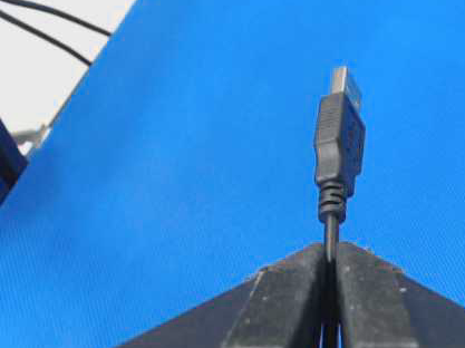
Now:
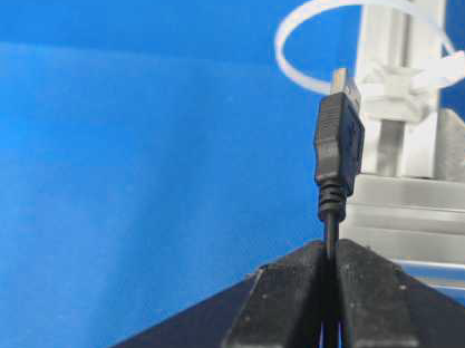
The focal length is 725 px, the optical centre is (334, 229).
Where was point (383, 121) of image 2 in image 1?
out of view
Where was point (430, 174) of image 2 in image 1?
out of view
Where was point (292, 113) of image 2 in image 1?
out of view
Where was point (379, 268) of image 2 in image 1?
on the gripper
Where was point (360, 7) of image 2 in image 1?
out of view
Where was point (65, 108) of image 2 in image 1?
out of view
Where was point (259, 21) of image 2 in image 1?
out of view
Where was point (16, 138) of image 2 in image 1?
out of view
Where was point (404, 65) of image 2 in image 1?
out of view
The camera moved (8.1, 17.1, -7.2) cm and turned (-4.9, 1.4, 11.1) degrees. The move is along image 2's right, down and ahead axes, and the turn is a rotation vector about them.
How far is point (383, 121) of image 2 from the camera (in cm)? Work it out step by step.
Same point in image 1: out of view, so can't triangulate
Depth by eye ≈ 24.1 cm
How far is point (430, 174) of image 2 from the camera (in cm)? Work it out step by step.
Same point in image 1: out of view, so can't triangulate
Depth by eye ≈ 22.8 cm
